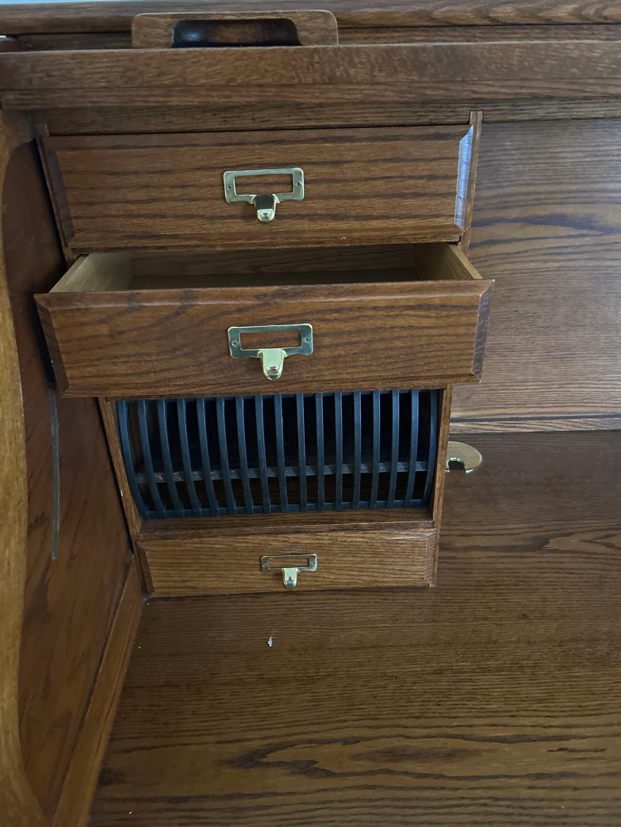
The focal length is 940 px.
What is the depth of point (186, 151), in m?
0.66
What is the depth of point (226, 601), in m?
0.82
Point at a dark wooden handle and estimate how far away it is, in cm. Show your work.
Location: (234, 29)
Endpoints: (131, 30), (337, 27)
Apparent span = √((337 − 131)² + (30 − 27)²) = 206 px
Actual span ≈ 14.2 cm
Depth = focal length × actual span / apparent span = 940 × 14.2 / 206 = 64.8 cm
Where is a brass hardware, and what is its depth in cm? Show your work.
Location: (270, 353)
Endpoints: (228, 348), (312, 345)
Apparent span = √((312 − 228)² + (348 − 345)²) = 84 px
Actual span ≈ 5.8 cm
Depth = focal length × actual span / apparent span = 940 × 5.8 / 84 = 64.9 cm
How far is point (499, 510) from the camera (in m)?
0.91
